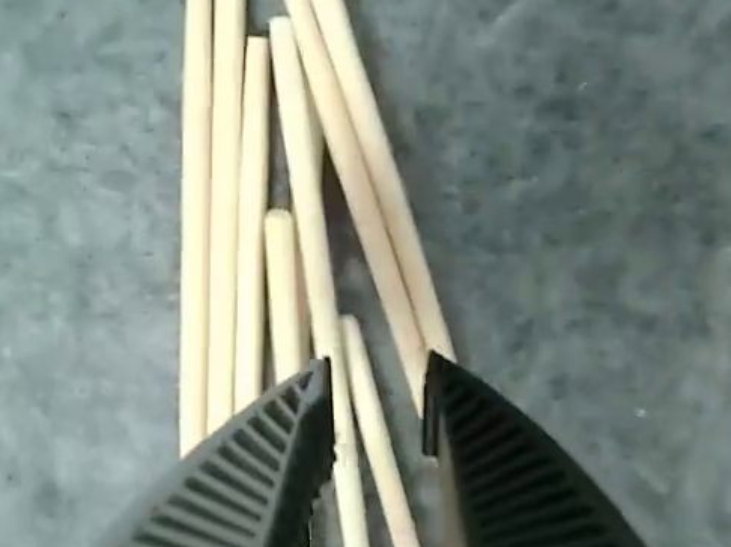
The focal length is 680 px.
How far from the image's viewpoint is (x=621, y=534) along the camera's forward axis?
0.269 feet

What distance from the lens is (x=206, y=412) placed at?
0.496 feet

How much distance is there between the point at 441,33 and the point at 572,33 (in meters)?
0.025

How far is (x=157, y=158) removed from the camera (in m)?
0.143

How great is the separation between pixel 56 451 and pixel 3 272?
0.137 feet

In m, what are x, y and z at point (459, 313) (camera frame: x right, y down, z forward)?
(0.020, 0.008, 0.142)

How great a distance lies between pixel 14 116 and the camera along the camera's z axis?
144mm

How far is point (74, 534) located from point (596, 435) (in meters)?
0.123

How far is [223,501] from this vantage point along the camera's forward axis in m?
0.092

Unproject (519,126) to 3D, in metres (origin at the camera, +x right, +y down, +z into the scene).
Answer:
(0.031, -0.029, 0.134)

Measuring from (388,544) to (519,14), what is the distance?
0.385 ft

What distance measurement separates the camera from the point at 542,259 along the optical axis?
0.139 m

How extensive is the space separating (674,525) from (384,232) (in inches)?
3.72

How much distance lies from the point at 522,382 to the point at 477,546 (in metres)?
0.066

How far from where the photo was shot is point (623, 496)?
0.487 ft

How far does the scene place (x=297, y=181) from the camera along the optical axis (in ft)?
0.454

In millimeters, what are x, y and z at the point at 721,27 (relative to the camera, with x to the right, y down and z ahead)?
(67, -46, 127)

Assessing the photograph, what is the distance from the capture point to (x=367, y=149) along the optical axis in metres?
0.135
